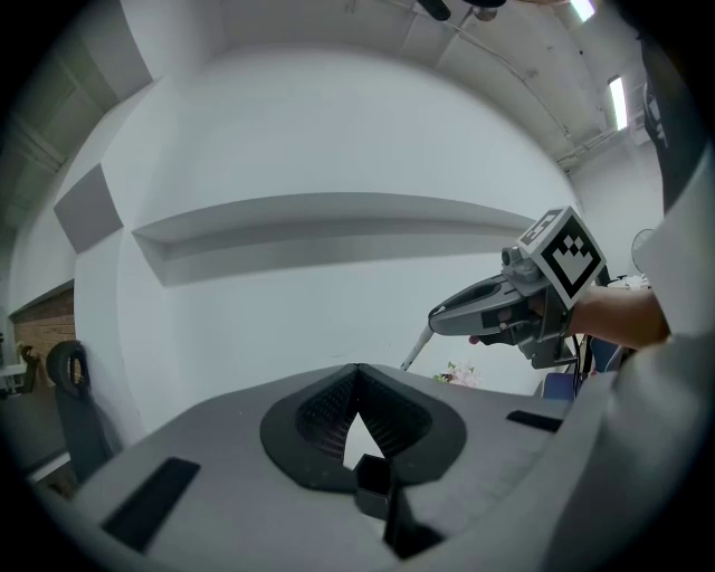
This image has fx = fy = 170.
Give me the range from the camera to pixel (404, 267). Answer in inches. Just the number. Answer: 22.7
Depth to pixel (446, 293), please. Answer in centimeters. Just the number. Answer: 60.1
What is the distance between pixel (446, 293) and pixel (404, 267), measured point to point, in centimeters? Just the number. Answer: 20.0
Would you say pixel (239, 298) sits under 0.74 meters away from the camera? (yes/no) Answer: yes
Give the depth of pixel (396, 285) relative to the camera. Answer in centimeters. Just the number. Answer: 56.1
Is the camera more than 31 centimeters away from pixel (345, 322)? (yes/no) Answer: yes
